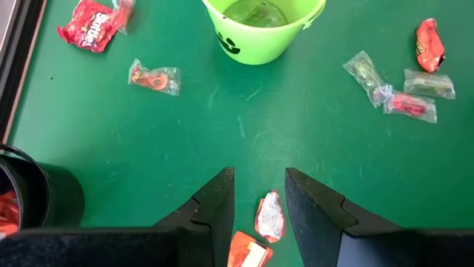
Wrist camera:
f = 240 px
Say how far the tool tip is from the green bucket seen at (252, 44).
Around 20.6 cm to the green bucket seen at (252, 44).
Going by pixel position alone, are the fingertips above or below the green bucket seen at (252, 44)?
In the image, the fingertips are below the green bucket seen at (252, 44).
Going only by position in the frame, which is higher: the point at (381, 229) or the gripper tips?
In the frame, the gripper tips appear higher than the point at (381, 229).
